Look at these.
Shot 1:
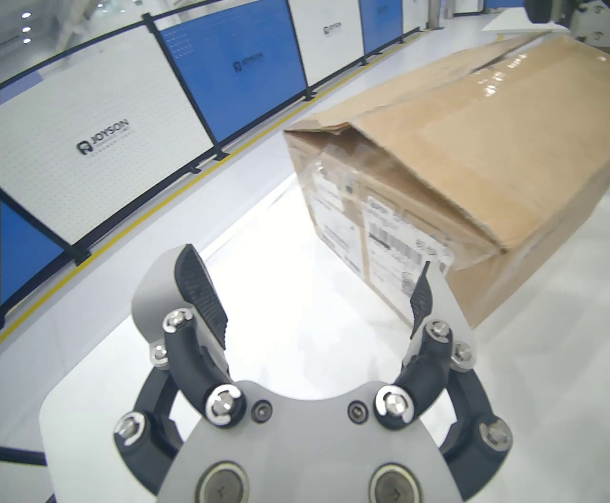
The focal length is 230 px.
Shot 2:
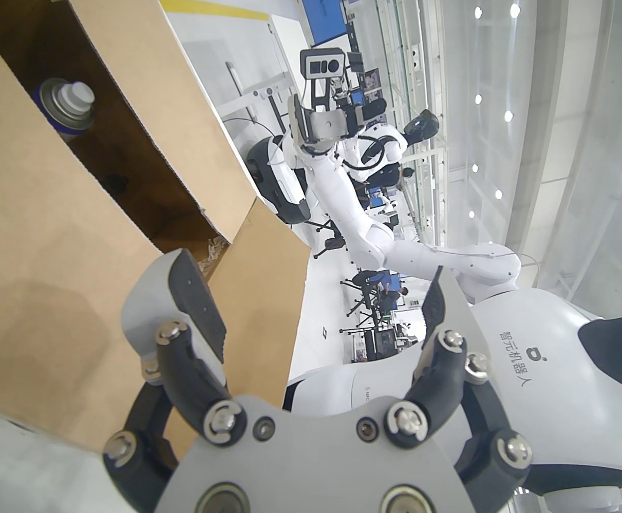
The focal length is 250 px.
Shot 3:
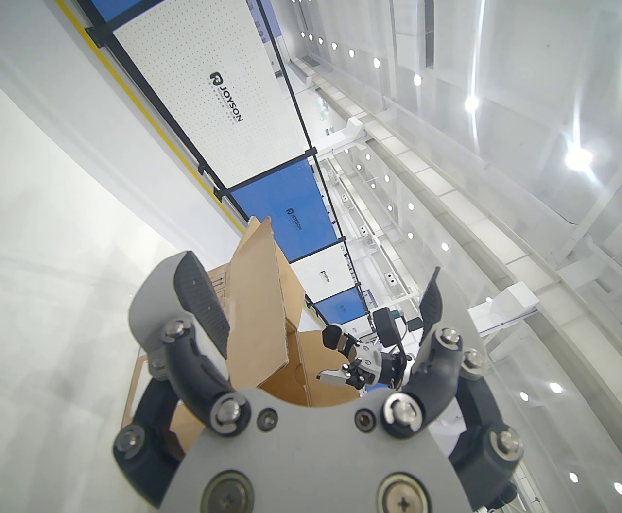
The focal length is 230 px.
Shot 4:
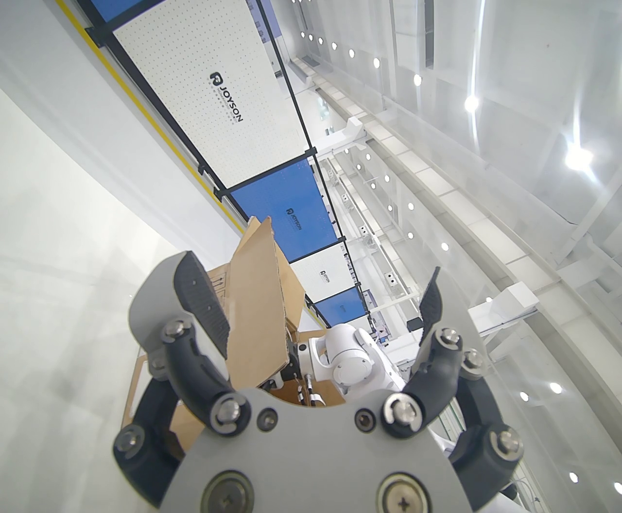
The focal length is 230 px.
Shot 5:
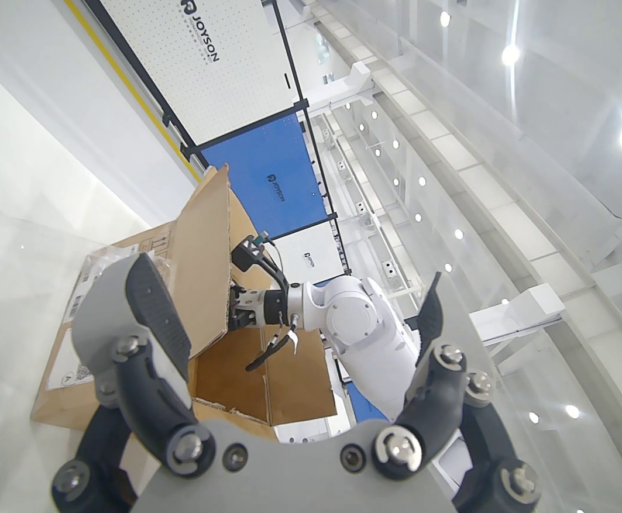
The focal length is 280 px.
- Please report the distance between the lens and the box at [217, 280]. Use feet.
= 0.8
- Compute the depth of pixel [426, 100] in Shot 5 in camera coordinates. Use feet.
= 22.7
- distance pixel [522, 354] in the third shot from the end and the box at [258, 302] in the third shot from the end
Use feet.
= 24.4
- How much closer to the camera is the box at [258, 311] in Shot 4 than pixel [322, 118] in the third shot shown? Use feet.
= 26.7
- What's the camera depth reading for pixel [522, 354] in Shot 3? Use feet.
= 17.3
